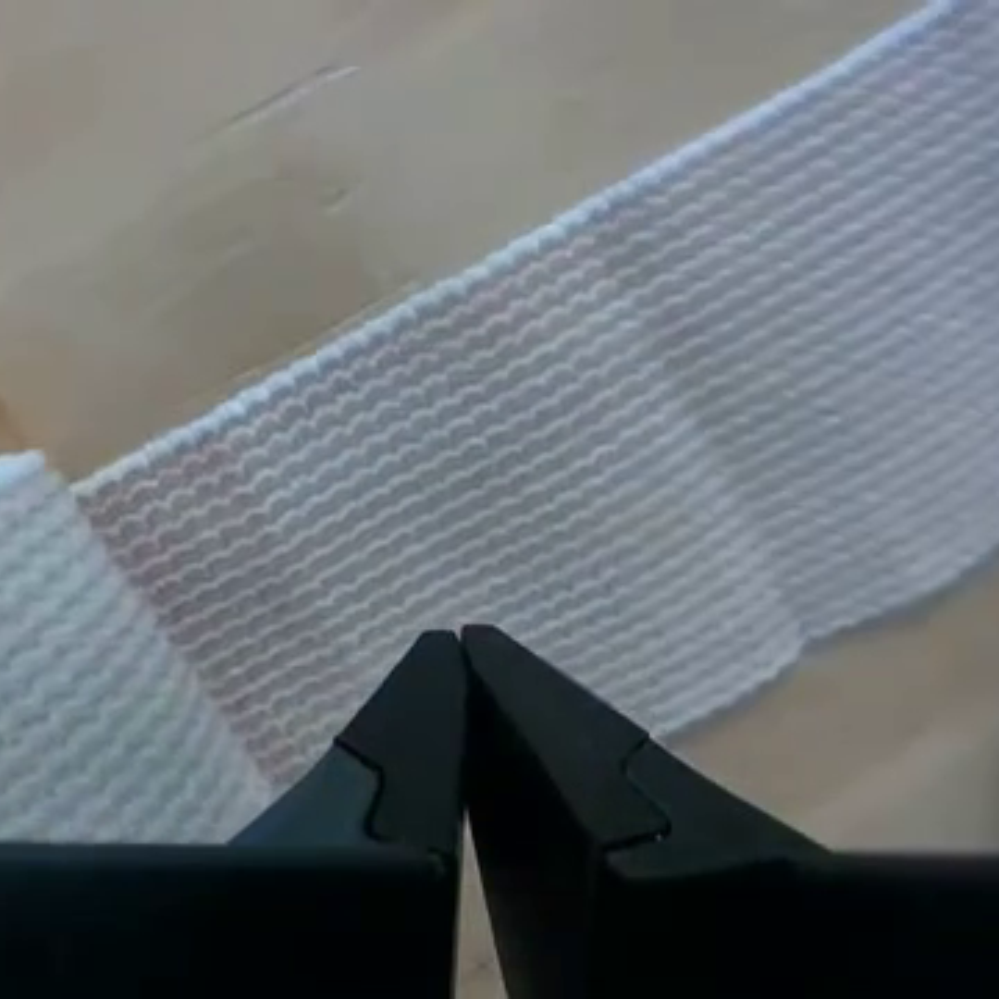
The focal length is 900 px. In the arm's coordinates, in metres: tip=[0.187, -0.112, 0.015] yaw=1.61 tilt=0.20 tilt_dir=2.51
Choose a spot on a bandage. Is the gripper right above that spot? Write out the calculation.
Bandage: at (387, 517)
Where the gripper would land: (418, 610)
Error right in the picture ≈ -0.004 m
Error up in the picture ≈ 0.013 m
Picture right, in the arm's axes = (cos(yaw), sin(yaw)) = (cos(1.61), sin(1.61)) = (-0.039, 0.999)
Picture up, in the arm's axes = (-sin(yaw), cos(yaw)) = (-0.999, -0.039)
Move = error right · picture right + error up · picture up = -0.004 · (-0.039, 0.999) + 0.013 · (-0.999, -0.039) = (-0.013, -0.005) m
Target = tip + move = (0.187, -0.112) + (-0.013, -0.005) = (0.174, -0.117) m
Length of the move = √((-0.013)² + (-0.005)²) = 0.014 m
Lined up (within 0.02 m)? 0.014 < 0.02, so yes
